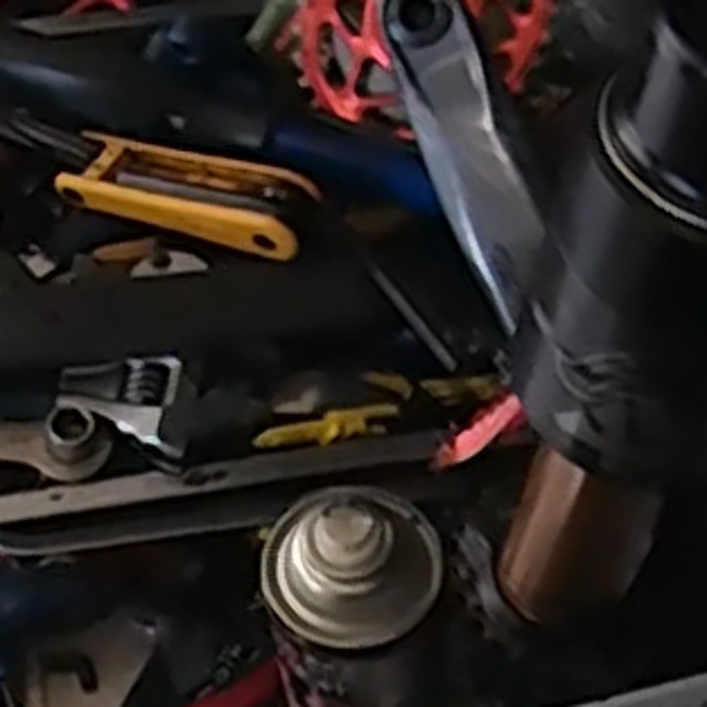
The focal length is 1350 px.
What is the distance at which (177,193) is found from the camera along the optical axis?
0.646 m

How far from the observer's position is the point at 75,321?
0.599 metres

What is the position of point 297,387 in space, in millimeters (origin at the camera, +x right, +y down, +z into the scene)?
(-26, 16, 629)

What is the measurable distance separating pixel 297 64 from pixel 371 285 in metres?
0.124

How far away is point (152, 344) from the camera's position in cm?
60.3

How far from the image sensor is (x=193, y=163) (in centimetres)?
64.8

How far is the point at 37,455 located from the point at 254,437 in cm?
9.7

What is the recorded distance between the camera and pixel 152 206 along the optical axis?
64.7cm

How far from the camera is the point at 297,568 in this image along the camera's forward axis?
1.542ft

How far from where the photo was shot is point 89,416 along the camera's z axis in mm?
576

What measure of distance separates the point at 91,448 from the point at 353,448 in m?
0.117

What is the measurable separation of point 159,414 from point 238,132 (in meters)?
0.145

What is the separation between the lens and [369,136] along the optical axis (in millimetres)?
674

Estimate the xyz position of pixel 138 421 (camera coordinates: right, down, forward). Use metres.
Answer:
(-0.092, 0.029, 0.577)

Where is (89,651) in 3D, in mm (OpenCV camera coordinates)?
(-123, 139, 617)

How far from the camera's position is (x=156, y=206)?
2.111 ft

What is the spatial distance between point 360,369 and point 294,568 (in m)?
0.192

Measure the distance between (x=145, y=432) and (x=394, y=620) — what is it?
16.0 cm
